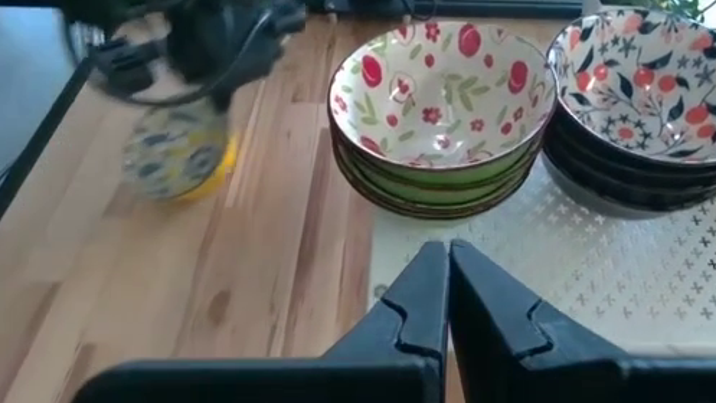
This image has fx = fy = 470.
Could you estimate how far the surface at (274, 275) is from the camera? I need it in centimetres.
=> Estimated at 46 centimetres.
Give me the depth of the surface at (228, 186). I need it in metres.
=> It's roughly 0.53 metres from the lens.
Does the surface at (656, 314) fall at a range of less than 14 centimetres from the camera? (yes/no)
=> no
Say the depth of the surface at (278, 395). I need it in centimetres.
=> It's 4 centimetres away.
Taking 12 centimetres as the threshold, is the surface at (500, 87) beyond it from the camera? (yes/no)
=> yes
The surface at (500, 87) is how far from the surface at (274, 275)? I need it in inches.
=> My estimate is 11 inches.
